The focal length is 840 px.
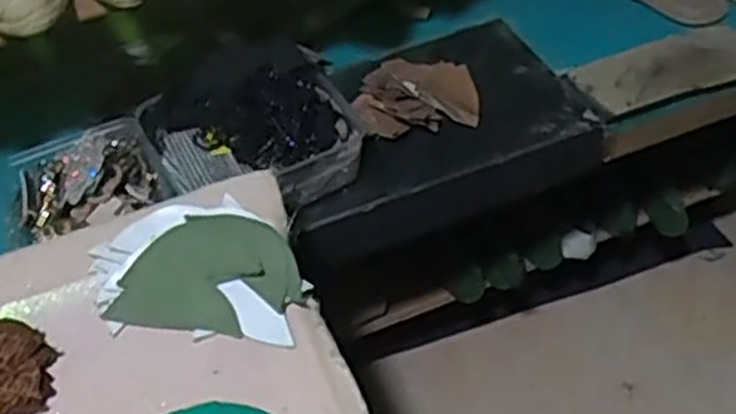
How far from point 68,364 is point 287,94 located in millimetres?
347

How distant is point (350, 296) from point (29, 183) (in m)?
0.50

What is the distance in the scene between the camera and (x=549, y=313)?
142.4 cm

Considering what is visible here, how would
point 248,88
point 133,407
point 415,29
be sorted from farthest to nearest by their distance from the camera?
point 415,29, point 248,88, point 133,407

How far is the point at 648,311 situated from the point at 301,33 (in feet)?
2.45

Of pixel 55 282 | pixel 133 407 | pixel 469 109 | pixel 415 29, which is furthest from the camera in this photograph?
pixel 415 29

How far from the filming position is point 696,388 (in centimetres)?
133.2

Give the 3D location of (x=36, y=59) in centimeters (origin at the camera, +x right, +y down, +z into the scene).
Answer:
(-41.9, -18.7, 104.1)

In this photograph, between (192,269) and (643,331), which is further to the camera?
(643,331)

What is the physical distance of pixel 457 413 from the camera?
4.368ft

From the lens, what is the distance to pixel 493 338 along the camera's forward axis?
1416mm

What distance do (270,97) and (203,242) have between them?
22.1cm

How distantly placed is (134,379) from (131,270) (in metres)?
0.08

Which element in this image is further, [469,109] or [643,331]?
[643,331]

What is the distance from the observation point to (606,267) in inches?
58.13

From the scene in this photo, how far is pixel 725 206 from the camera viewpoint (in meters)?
1.48

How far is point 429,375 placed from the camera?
1369 mm

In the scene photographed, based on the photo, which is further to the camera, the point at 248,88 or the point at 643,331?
the point at 643,331

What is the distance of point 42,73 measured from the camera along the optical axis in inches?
41.29

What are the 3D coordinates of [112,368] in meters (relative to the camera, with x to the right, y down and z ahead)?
(-0.185, 0.116, 0.608)

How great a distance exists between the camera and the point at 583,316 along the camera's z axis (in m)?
1.41

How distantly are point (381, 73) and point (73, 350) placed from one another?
1.540 feet

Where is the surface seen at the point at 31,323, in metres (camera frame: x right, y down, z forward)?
(-0.254, 0.087, 0.633)
